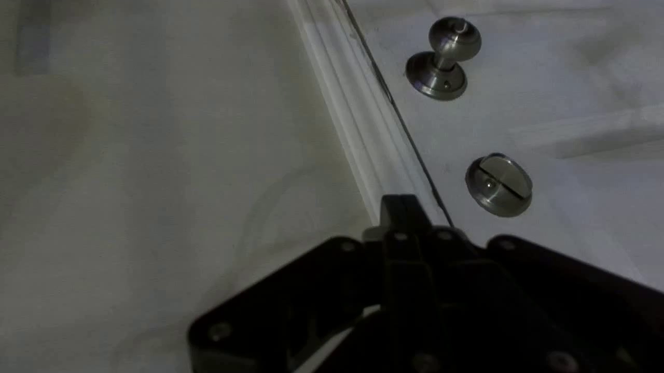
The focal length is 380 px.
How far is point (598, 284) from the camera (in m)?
0.10
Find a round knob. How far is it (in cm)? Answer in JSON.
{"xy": [455, 39], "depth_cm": 35.7}
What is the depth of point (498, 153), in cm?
35.1
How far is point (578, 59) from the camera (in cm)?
47.9
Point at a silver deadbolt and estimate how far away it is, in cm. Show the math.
Position in the image: (499, 184)
Endpoints: (475, 160), (524, 210)
Apparent size = √((524 − 475)² + (210 − 160)²) = 70 px
Real size ≈ 6.3 cm
Distance = focal length × real size ÷ apparent size = 380 × 6.3 ÷ 70 = 34.2 cm
